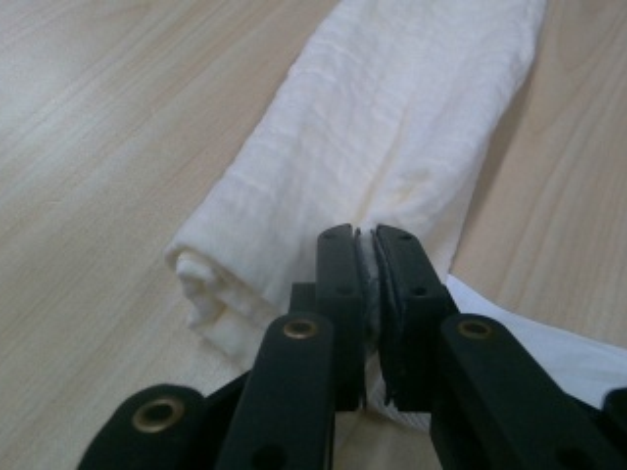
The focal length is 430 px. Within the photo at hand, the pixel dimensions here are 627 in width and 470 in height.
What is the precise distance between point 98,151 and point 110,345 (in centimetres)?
6.8

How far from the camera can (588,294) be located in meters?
0.119

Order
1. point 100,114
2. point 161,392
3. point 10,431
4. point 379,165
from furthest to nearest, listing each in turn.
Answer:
1. point 100,114
2. point 379,165
3. point 10,431
4. point 161,392

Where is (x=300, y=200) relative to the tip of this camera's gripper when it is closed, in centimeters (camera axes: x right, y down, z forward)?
(-1.6, -1.7, 0.2)

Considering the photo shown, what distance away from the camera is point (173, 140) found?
148 mm

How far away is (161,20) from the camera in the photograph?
181 mm

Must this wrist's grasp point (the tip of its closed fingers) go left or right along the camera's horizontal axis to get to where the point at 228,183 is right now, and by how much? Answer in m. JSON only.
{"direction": "left", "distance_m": 0.035}

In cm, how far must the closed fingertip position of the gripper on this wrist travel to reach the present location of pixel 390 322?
3.4

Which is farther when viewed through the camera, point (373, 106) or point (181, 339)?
point (373, 106)

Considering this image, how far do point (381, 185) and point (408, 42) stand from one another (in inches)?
3.15

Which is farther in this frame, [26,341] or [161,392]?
[26,341]

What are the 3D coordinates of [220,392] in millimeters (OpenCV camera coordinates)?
(-14, 25, 66)

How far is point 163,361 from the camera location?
11.2cm

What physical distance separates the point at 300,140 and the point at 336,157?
12 mm

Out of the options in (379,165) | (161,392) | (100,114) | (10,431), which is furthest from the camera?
(100,114)

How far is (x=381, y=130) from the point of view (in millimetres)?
145

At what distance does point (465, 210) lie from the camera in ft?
0.398

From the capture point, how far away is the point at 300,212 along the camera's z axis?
4.44 inches

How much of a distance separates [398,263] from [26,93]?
0.511 ft

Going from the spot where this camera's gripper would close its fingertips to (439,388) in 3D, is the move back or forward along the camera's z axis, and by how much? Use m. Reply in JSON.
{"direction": "back", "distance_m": 0.040}

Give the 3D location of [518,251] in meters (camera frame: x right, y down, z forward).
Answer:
(0.062, 0.005, 0.126)

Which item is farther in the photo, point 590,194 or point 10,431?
point 590,194

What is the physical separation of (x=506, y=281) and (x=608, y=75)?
0.106 m

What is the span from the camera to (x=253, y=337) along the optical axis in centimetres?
9.6

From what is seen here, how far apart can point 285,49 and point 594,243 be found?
0.429 ft

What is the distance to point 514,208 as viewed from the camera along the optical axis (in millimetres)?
134

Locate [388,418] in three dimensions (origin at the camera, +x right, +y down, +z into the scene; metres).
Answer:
(0.016, 0.040, 0.092)
